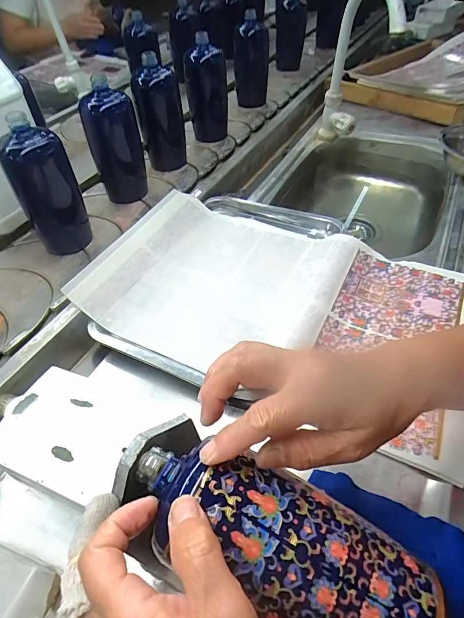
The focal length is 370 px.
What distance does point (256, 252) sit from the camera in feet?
1.85

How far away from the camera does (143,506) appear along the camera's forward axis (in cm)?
21.0

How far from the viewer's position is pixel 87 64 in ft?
4.49

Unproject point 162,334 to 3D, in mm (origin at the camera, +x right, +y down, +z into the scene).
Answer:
(-89, 33, 472)

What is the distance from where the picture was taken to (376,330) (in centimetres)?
44.7

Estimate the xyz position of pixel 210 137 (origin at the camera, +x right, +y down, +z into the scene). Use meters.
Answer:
(-0.049, -0.389, 0.831)

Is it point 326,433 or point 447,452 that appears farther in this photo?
point 447,452

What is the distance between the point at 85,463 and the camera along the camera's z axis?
328mm

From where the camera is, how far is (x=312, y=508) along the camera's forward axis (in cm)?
21.5

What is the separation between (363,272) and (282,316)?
0.447ft

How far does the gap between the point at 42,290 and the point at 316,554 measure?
0.47 meters

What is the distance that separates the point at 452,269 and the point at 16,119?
0.61 metres

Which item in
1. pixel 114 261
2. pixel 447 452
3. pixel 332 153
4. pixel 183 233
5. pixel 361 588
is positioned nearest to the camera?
pixel 361 588

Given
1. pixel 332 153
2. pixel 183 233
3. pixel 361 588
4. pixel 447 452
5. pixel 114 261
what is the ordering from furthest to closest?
pixel 332 153, pixel 183 233, pixel 114 261, pixel 447 452, pixel 361 588

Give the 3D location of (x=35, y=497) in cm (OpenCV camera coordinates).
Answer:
(-19.3, 18.4, 35.9)

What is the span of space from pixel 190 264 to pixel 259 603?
0.43 m

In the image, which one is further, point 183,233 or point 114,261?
point 183,233

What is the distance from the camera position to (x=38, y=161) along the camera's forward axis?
48.6cm

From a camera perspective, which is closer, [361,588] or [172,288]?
[361,588]

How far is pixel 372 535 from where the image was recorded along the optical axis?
21.8 cm

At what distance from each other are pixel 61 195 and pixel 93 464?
38.2 centimetres

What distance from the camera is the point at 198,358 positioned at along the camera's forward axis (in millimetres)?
443

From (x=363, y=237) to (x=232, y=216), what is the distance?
27.5 centimetres
